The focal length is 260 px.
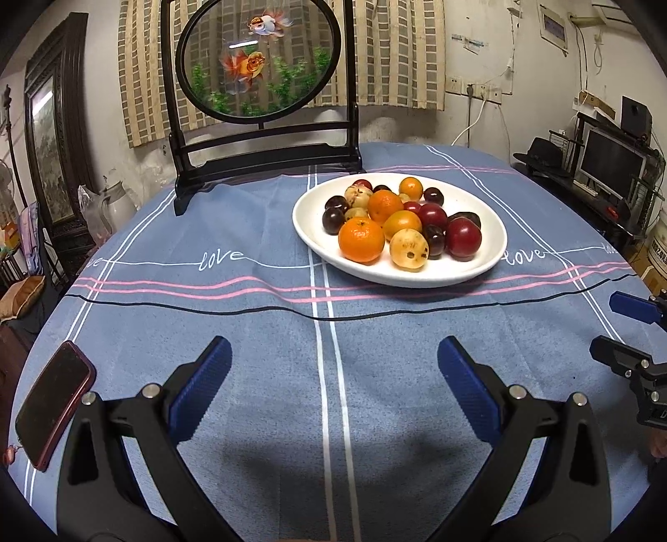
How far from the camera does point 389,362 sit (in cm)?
17.5

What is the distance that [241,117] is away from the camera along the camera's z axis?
15.36 inches

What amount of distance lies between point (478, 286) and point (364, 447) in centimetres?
18.4

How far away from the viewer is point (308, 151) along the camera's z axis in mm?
452

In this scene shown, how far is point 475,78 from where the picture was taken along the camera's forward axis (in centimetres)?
84.1

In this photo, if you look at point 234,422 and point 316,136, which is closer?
point 234,422

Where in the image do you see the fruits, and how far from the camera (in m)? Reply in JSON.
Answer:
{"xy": [399, 222], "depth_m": 0.257}

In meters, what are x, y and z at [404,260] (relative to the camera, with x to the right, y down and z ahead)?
(0.066, -0.004, 0.231)

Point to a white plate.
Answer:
(308, 225)

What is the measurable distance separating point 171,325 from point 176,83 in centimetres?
47.0

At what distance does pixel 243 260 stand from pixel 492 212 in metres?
0.310

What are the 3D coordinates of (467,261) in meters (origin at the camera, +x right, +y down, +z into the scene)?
(0.143, -0.003, 0.248)

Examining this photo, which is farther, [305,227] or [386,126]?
[386,126]

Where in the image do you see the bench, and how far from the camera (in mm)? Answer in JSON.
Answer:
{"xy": [249, 316], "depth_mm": 209}

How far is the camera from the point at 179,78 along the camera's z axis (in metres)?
0.312

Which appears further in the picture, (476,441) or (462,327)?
(462,327)

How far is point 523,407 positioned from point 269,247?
281 millimetres

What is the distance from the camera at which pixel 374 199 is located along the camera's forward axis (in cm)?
28.7

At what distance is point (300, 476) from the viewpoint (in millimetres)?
110

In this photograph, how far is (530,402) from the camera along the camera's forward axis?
0.055 metres
